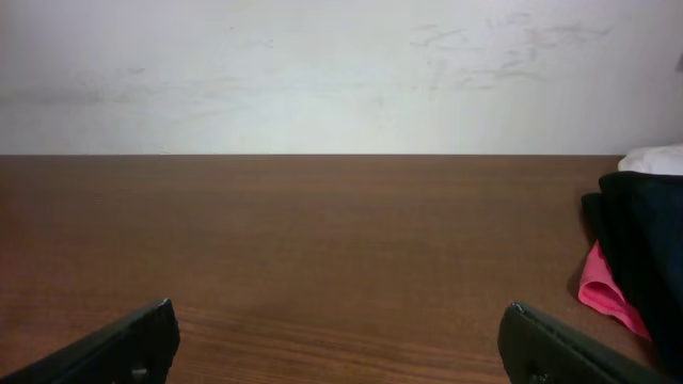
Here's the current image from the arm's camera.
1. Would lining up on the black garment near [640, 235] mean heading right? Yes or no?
Yes
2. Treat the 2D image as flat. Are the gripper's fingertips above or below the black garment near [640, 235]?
Below
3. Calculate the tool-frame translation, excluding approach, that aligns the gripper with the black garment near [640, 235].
Right 26.2 centimeters, down 8.8 centimeters
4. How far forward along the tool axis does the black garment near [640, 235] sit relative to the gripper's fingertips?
18.5 centimeters
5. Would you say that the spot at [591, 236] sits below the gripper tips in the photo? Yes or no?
No
